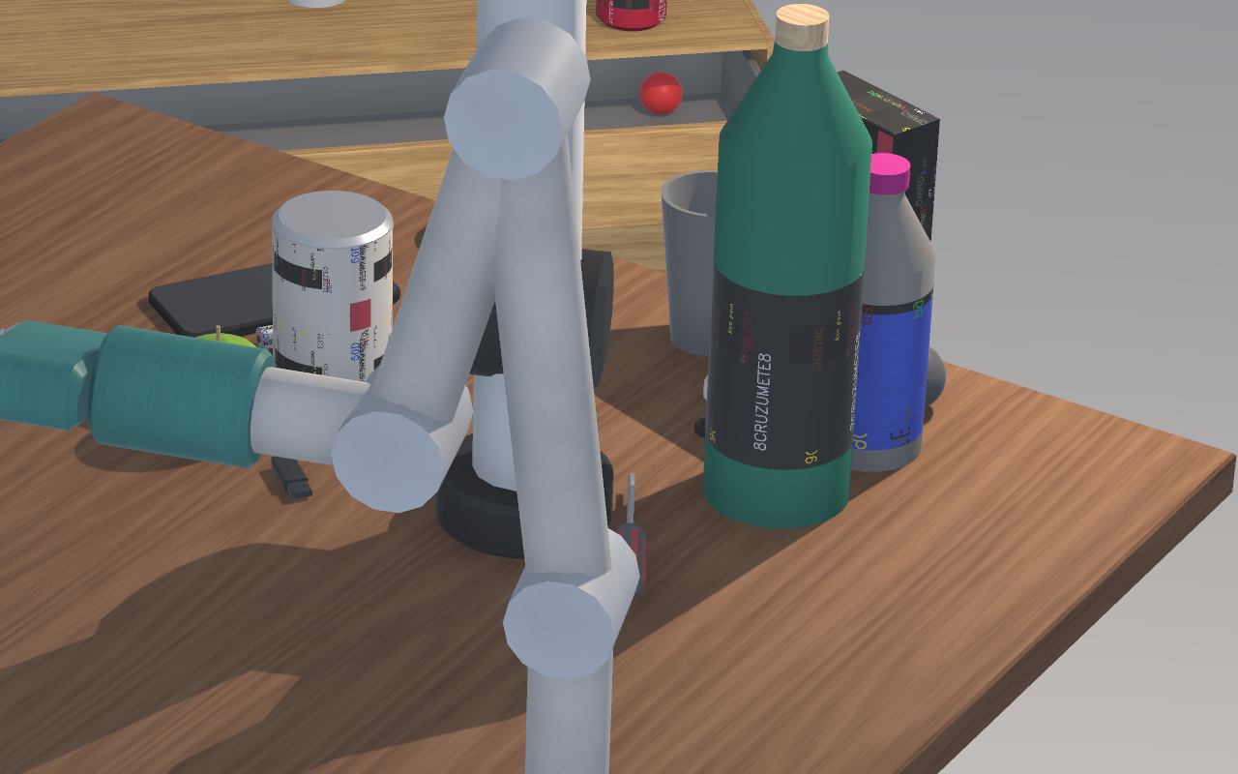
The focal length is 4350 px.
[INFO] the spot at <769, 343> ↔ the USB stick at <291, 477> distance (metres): 0.30
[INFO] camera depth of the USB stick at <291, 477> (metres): 2.58
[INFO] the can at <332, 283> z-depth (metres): 2.65
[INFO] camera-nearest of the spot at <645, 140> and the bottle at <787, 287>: bottle at <787, 287>
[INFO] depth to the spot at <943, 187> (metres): 4.86
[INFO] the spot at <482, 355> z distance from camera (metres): 2.48
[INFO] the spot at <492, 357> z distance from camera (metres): 2.48
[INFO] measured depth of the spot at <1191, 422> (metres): 4.40
